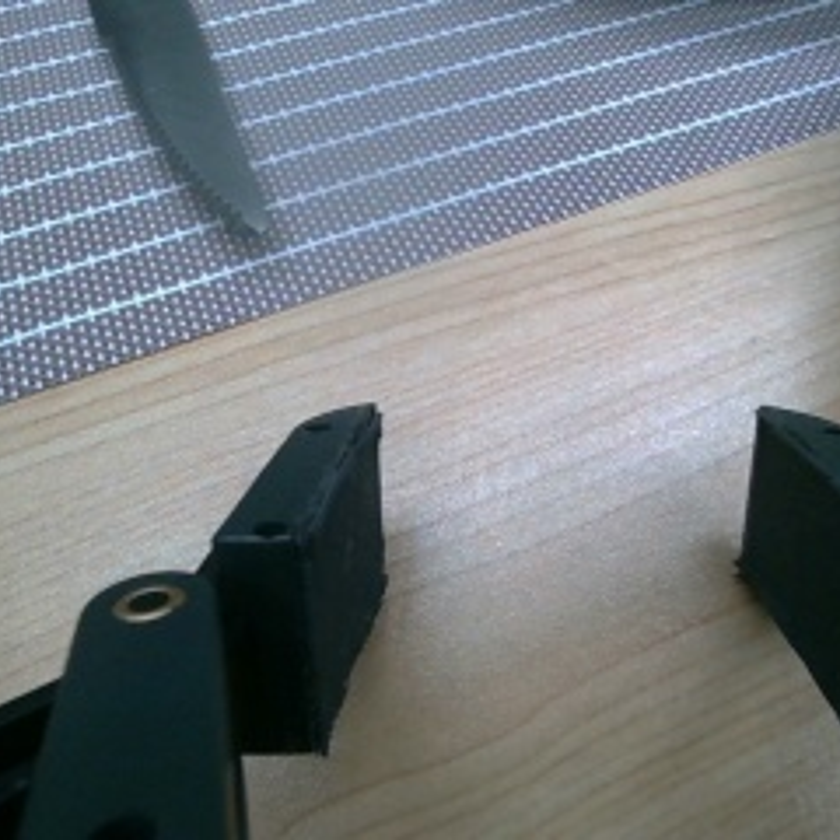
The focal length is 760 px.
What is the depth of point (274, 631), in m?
0.07
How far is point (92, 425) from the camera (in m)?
0.12
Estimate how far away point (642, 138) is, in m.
0.15
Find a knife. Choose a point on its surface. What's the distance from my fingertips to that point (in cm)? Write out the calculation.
Where the fingertips would meet: at (560, 472), depth ≈ 11.4 cm
Knife: at (166, 78), depth ≈ 15.4 cm
Forward = object depth - fingertip depth = 15.4 - 11.4 = 4.0 cm
Right of the fingertips ≈ -7.7 cm
Down from the fingertips ≈ -7.7 cm
Distance = sqrt(forward^2 + right^2 + down^2) = sqrt(4.0^2 + (-7.7)^2 + (-7.7)^2) = 11.6 cm
